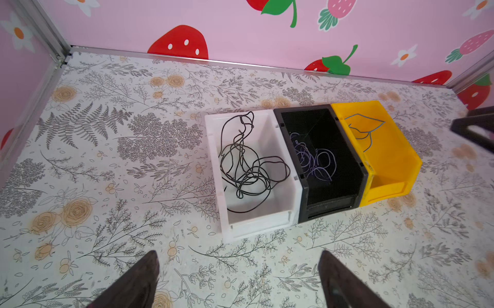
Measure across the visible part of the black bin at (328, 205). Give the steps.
Actual span: about 18.3 cm
Edges: (314, 106), (337, 212)
Apparent span = sqrt((337 - 314)^2 + (212 - 106)^2) = 108 px
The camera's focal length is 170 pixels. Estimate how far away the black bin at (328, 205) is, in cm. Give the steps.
Distance = focal length * actual span / apparent span = 170 * 18.3 / 108 = 28.8 cm
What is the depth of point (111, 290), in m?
0.067
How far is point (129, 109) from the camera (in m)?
0.355
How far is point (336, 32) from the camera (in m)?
0.443
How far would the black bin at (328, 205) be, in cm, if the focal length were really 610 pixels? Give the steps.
Distance = focal length * actual span / apparent span = 610 * 18.3 / 108 = 103.4 cm
